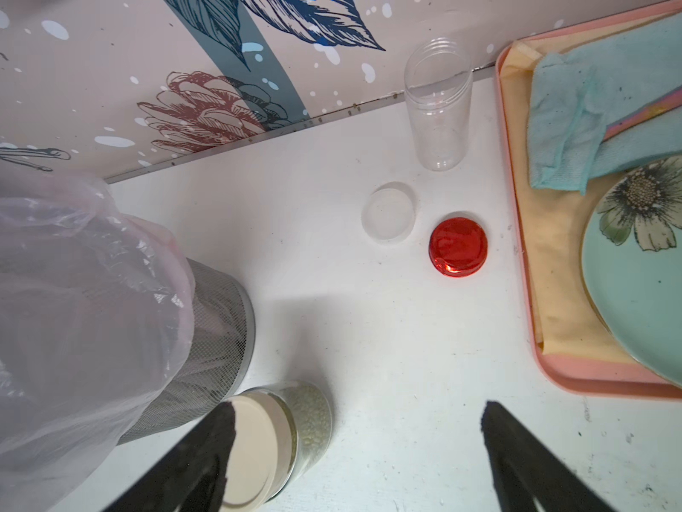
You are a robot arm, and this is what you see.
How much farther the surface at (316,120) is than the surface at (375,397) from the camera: 15.7 cm.
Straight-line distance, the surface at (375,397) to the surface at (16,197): 32.0 cm.
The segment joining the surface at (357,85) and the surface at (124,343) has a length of 40.9 cm.
